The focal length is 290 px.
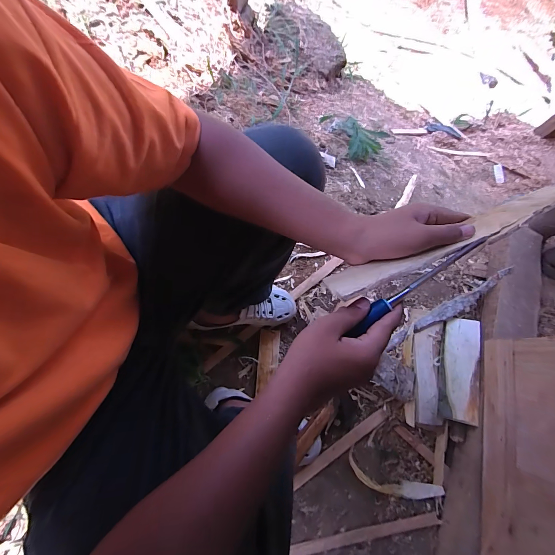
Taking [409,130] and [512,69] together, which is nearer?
[409,130]

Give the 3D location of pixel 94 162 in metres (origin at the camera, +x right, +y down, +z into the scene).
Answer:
(-0.138, -0.086, 0.220)

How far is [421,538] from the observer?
0.68m

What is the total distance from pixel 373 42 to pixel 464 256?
5.949 feet

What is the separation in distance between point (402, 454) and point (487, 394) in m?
0.25

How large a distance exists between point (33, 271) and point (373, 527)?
84.5 cm

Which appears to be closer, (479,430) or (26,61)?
(26,61)

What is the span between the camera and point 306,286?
80.9 cm

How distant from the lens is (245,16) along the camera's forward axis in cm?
102.9

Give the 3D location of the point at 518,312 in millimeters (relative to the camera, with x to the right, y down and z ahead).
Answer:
(660, 95, 799)

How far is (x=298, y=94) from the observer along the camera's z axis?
1.06 m

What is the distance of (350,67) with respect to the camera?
1.35m

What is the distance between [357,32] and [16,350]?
203.1 cm

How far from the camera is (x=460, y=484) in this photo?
0.70 metres

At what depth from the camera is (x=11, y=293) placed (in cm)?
19.1

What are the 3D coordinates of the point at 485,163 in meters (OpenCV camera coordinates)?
(0.871, -0.477, 1.224)

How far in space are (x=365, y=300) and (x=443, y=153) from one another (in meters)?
1.28

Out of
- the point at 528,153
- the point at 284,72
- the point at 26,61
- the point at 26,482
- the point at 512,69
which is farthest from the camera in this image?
the point at 512,69

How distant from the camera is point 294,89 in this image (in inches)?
41.96

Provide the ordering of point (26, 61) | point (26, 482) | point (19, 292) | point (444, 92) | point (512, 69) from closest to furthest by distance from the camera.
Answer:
1. point (26, 61)
2. point (19, 292)
3. point (26, 482)
4. point (444, 92)
5. point (512, 69)

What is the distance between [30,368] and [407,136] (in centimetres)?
143.8

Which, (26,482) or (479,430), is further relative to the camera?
(479,430)

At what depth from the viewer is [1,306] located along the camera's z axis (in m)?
0.19
